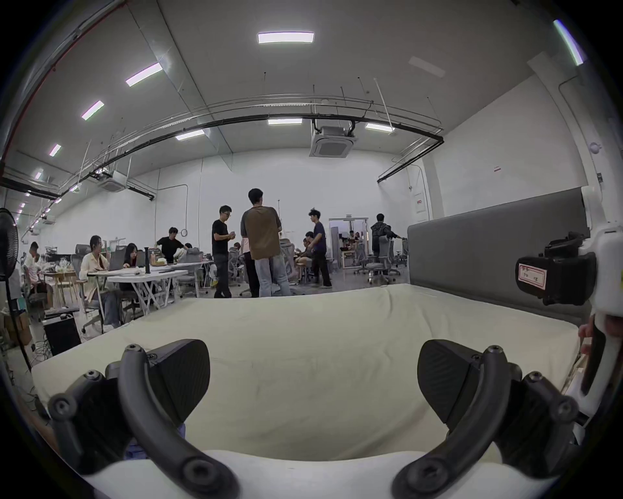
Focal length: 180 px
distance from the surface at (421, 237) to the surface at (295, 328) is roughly 116.4 cm
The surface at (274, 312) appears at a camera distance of 103.6 cm.
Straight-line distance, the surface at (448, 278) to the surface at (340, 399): 108.8 cm.
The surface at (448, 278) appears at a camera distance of 100.5 cm.
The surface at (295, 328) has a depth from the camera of 78.5 cm.
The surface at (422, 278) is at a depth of 129.2 cm.
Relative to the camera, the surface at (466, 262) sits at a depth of 84.0 cm.
